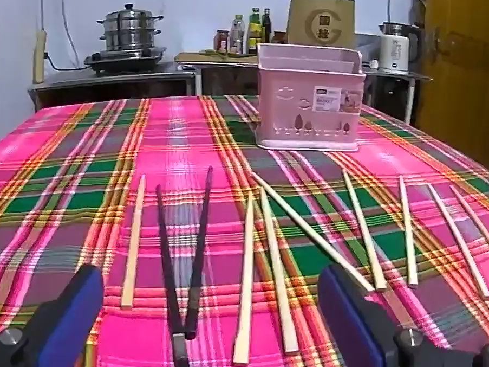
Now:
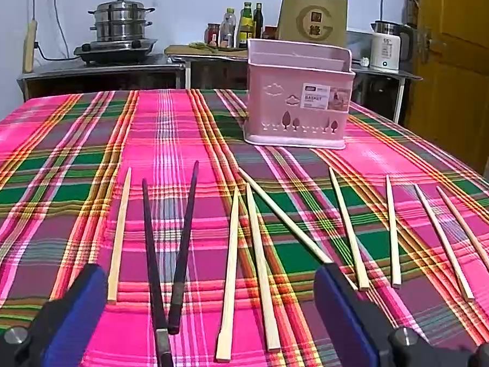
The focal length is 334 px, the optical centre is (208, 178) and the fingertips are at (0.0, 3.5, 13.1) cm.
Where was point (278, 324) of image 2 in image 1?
[295, 327]
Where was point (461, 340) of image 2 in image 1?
[478, 339]
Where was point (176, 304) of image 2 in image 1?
[192, 309]
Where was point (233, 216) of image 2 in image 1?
[248, 220]
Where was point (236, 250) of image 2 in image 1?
[252, 254]
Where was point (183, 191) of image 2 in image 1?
[198, 196]
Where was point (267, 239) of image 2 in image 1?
[282, 242]
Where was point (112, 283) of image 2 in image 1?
[128, 289]
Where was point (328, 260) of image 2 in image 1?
[345, 261]
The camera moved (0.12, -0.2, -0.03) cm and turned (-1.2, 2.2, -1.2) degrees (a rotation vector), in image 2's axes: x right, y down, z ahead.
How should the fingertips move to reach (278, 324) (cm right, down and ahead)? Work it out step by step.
In image 1: (295, 327)
Lens distortion: too large to triangulate
Depth by eye ≈ 18.4 cm
Right of the camera ≈ 4.2 cm
Down from the camera ≈ 8.8 cm
Offset = (right, down, depth) − fingertips = (4.2, 8.8, 18.4) − (0.0, 3.5, 13.1) = (4.2, 5.3, 5.3) cm
If I closed now, would that point be between the fingertips? no
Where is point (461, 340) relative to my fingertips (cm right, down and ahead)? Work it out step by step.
In image 1: (478, 339)
Lens distortion: too large to triangulate
Depth by eye ≈ 15.3 cm
Right of the camera ≈ 16.7 cm
Down from the camera ≈ 10.7 cm
Offset = (right, down, depth) − fingertips = (16.7, 10.7, 15.3) − (0.0, 3.5, 13.1) = (16.7, 7.2, 2.2) cm
If I closed now, would that point be between the fingertips? no
